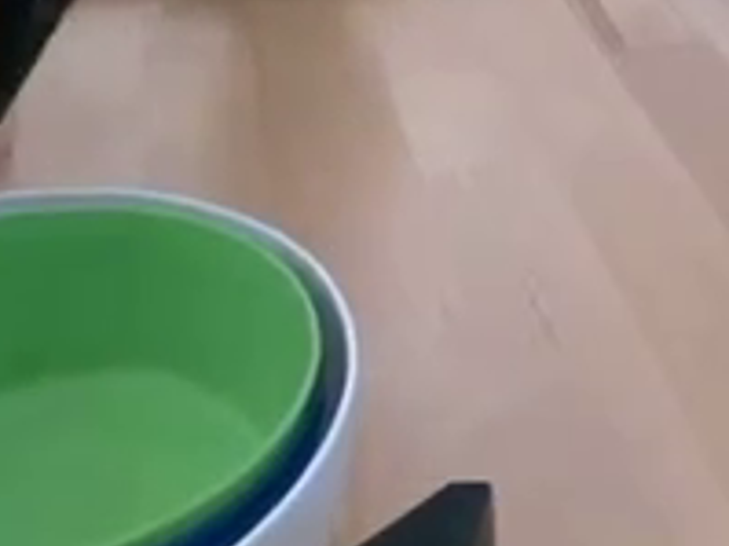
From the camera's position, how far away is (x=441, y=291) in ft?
1.24

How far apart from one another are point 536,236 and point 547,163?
0.05 m

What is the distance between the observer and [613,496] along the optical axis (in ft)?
0.97

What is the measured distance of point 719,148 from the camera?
1.441ft

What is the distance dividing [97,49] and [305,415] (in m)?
0.34

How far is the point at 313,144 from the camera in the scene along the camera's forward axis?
465 mm

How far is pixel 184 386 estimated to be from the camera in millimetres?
328

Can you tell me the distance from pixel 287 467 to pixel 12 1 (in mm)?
183

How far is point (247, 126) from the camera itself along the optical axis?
0.48 meters

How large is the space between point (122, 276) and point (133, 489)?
0.185 ft

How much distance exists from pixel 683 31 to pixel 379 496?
309mm

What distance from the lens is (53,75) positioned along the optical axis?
52.9cm

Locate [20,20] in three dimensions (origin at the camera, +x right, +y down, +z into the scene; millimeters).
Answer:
(-93, -70, 366)

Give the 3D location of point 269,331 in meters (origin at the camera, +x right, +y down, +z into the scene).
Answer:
(-0.021, 0.014, 0.296)

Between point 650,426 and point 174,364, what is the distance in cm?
12.8

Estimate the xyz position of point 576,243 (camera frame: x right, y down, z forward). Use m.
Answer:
(0.071, -0.010, 0.393)

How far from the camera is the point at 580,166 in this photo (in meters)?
0.43

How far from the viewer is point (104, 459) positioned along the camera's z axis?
1.020 feet
